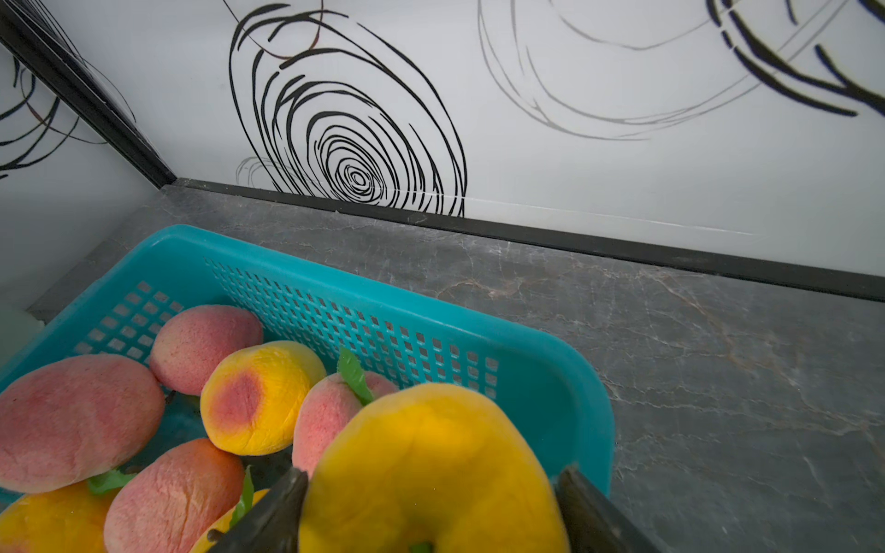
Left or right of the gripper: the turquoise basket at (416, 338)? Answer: left
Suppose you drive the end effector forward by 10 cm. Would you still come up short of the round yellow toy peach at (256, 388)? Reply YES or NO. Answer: NO
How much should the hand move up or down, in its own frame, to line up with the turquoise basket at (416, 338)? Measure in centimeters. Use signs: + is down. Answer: 2.5
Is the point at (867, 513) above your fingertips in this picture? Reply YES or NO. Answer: NO
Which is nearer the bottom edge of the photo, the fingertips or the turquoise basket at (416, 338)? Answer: the fingertips
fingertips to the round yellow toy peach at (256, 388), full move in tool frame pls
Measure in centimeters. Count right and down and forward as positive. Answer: (-11.3, 5.9, 8.1)
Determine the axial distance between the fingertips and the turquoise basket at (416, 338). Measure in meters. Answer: 0.085
